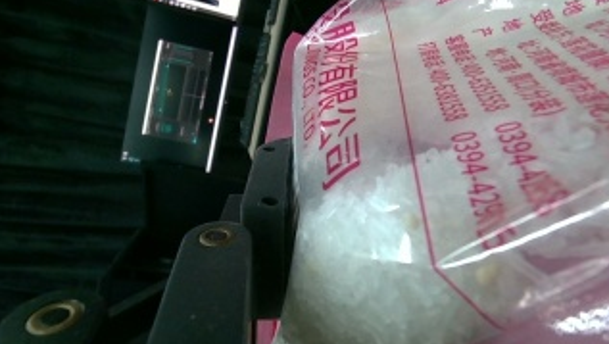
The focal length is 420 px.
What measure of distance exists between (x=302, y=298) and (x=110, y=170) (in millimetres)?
2156

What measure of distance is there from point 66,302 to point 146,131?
1.72m

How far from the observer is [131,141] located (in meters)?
1.68

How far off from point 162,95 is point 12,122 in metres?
0.86

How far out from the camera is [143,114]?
1673 mm

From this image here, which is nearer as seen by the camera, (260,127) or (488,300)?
(488,300)

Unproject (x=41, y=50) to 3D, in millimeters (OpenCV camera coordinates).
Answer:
(-1198, -551, 1922)

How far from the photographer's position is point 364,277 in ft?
0.25

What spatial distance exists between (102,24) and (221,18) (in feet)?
2.15

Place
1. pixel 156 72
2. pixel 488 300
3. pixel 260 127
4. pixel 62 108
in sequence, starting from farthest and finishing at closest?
pixel 62 108 > pixel 156 72 > pixel 260 127 > pixel 488 300

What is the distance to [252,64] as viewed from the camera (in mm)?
1721

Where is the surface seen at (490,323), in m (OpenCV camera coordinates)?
(0.030, 0.025, 0.067)

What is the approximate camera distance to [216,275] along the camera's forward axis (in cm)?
6.9

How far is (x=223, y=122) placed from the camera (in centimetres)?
170.1

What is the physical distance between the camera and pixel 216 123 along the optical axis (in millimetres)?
1686

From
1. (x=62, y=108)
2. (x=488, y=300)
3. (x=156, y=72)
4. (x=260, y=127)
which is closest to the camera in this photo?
(x=488, y=300)

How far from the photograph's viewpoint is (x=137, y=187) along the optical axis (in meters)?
2.05

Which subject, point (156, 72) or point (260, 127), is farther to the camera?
point (156, 72)

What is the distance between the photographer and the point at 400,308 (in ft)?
0.24

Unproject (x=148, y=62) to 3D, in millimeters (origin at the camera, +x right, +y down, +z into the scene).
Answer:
(-606, -427, 1644)

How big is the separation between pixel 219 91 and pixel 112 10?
0.71 metres

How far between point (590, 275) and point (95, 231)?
7.504ft

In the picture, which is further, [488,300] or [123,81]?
[123,81]
